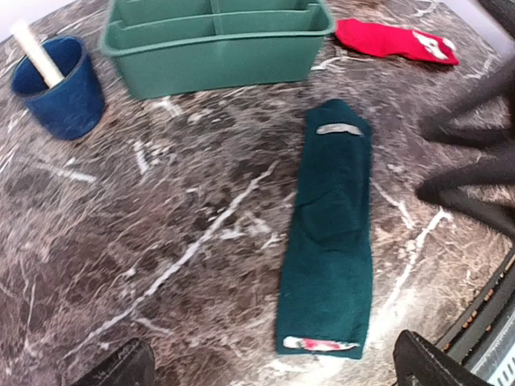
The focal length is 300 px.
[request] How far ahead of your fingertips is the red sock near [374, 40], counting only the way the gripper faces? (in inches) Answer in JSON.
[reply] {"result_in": 14.9}
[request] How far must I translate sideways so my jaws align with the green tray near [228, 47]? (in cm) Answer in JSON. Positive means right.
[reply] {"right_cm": -3.8}
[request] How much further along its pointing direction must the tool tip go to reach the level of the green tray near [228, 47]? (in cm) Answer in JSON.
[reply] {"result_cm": 23.0}
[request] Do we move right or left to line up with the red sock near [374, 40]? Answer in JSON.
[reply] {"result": "right"}
